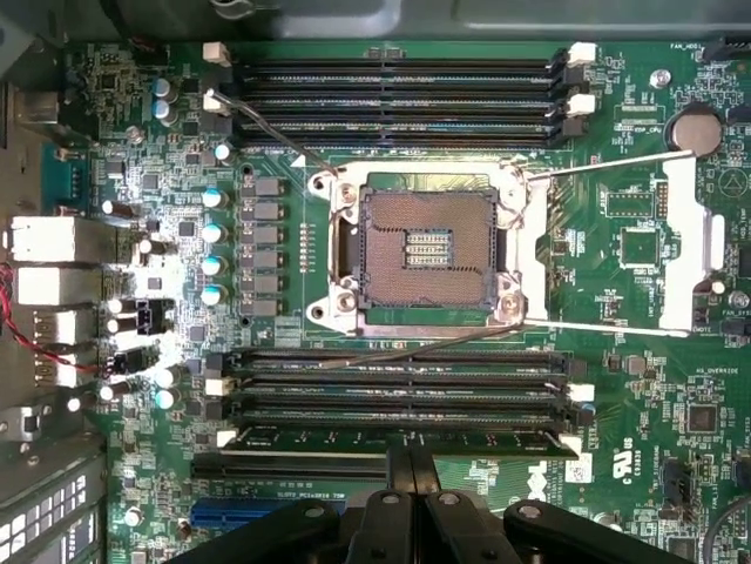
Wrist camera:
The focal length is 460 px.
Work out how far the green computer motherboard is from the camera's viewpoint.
Approximately 20.3 cm
